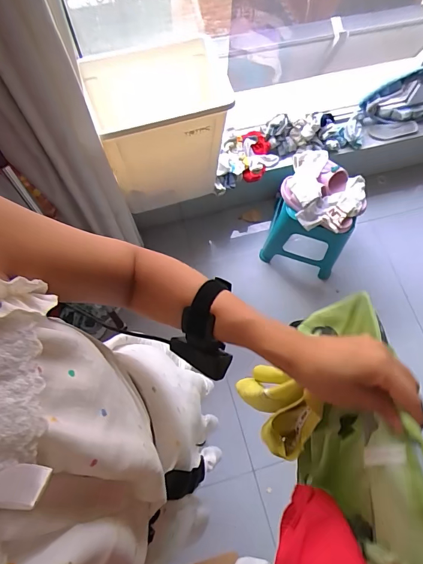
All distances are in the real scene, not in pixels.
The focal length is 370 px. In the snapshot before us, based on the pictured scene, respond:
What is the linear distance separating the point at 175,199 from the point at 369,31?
122.7 cm

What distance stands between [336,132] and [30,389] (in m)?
1.469

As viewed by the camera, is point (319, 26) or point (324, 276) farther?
point (319, 26)

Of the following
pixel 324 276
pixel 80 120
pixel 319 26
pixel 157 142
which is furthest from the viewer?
pixel 319 26

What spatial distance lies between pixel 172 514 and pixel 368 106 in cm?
152.9

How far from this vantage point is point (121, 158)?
101.8 centimetres

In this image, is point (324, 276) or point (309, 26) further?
point (309, 26)

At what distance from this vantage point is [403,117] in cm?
151.2

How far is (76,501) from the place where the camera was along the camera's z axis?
10.76 inches

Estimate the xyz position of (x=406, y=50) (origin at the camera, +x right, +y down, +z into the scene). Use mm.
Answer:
(866, -1028, 1648)

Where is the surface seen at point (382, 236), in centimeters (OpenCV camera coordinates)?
(73.7, -19.7, 159.8)

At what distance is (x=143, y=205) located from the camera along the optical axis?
1293 mm

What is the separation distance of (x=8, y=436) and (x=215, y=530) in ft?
4.033

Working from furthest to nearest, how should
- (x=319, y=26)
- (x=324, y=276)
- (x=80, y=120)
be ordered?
1. (x=319, y=26)
2. (x=324, y=276)
3. (x=80, y=120)

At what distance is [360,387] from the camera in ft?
1.056

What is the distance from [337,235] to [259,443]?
2.543 ft

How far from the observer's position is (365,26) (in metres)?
1.646

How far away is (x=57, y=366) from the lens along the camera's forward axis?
0.265m

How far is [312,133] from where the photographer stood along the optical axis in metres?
1.391

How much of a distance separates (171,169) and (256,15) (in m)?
0.907

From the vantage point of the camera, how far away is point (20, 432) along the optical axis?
0.688 feet

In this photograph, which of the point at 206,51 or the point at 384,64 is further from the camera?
the point at 384,64

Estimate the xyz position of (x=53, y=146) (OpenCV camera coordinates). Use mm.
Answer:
(-356, -306, 836)
